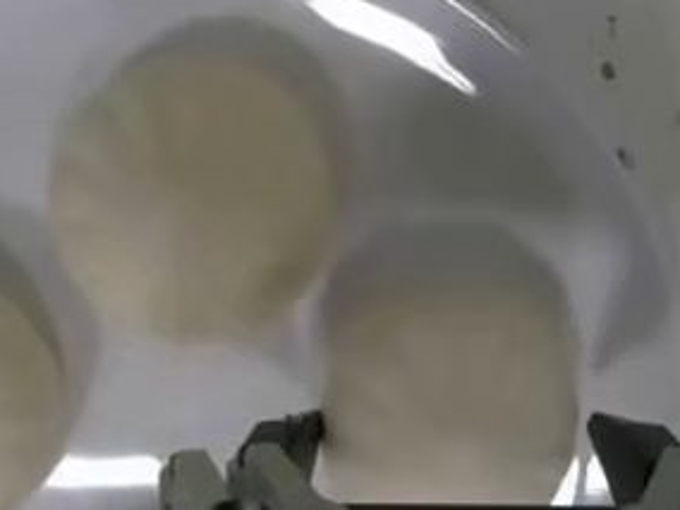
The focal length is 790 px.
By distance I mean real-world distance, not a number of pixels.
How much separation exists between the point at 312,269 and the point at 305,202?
20mm

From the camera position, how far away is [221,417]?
0.242 metres

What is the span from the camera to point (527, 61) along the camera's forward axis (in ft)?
0.758

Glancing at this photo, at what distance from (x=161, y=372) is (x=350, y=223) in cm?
7.2

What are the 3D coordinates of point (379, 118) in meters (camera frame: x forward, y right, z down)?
(0.238, 0.013, -0.042)

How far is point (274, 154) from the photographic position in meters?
0.228

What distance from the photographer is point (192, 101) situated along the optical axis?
0.741 ft

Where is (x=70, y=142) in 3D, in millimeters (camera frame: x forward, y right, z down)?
(228, -75, -32)

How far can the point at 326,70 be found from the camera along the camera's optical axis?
0.236m

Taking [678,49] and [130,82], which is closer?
[130,82]

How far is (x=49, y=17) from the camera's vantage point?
226mm

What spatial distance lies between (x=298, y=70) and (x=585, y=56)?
3.74 inches

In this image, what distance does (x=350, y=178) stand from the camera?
0.241m

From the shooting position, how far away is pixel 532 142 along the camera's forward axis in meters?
0.236

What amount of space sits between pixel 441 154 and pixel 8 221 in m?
0.128

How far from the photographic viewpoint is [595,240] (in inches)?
9.37

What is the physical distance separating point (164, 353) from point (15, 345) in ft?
0.134

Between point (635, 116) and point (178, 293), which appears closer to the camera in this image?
point (178, 293)

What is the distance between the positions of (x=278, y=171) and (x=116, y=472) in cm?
10.1

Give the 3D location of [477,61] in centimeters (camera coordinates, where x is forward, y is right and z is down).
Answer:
(23.2, 4.2, -5.8)
